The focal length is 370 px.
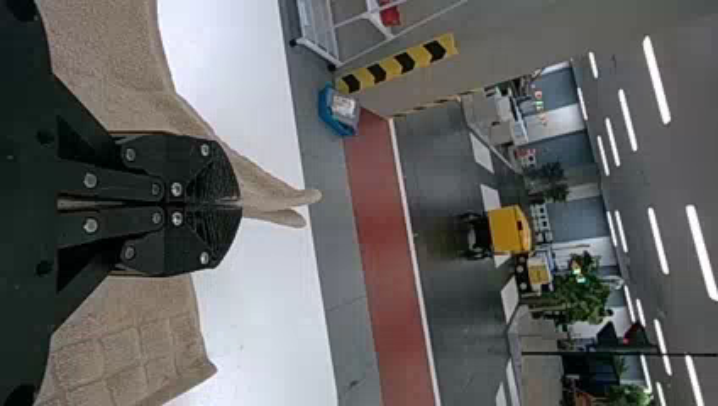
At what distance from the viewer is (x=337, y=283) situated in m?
2.044

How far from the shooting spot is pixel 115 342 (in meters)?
0.285

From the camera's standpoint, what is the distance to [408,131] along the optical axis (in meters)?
3.642

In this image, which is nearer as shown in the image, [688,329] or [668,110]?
[668,110]

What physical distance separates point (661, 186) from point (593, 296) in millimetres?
2873

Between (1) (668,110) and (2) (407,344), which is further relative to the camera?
(1) (668,110)

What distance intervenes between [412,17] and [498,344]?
4.899 metres

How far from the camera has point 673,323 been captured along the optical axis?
23.857 ft

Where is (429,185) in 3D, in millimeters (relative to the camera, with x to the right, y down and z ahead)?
(688, -173, 3916)

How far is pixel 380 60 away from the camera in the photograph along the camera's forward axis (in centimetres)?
224.6

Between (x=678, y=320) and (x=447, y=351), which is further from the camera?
(x=678, y=320)

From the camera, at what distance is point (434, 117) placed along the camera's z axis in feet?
15.294

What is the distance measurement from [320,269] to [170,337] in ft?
5.331

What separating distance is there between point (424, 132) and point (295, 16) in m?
2.274

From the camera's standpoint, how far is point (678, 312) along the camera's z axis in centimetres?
674.3

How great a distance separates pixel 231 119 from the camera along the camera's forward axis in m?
0.453

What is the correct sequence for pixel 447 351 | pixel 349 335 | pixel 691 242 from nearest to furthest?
pixel 349 335 → pixel 447 351 → pixel 691 242

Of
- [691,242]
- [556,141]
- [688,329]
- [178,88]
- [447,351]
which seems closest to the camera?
[178,88]

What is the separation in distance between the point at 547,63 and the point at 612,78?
23.110 ft

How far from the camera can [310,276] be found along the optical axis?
52.7 centimetres

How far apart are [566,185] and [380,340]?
14.013 meters

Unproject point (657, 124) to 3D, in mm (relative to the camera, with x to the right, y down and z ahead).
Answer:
(4563, -1202, 5666)

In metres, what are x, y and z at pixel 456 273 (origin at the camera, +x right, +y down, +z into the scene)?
(1.046, 0.819, 4.188)
